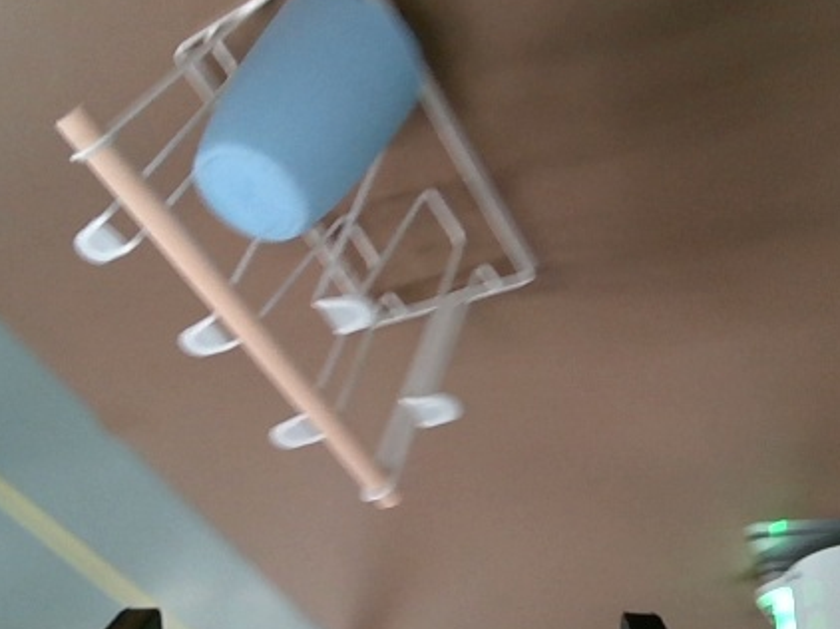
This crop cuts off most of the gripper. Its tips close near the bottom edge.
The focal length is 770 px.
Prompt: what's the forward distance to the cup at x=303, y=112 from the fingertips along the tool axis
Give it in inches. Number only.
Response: 7.0

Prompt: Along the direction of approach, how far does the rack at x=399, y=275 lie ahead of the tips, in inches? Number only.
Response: 15.4

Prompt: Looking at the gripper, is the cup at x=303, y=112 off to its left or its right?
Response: left

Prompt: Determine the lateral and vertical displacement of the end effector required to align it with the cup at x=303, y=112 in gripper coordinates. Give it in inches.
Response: 2.0 to the left; 5.6 up

